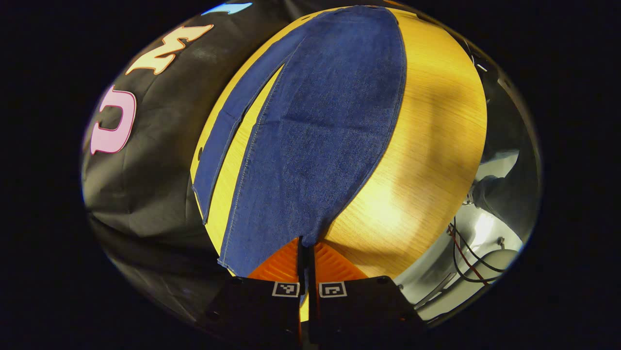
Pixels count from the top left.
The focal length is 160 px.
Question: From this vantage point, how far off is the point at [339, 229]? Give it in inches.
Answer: It's about 5.3in away.

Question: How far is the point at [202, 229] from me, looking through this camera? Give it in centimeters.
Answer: It's roughly 67.3cm from the lens.

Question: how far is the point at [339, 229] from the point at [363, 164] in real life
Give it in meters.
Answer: That's roughly 0.071m.

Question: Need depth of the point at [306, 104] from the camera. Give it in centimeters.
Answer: Somewhere near 18.1cm.

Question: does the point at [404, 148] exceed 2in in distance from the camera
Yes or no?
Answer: Yes.

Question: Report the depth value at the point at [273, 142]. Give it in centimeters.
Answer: Around 20.7cm.

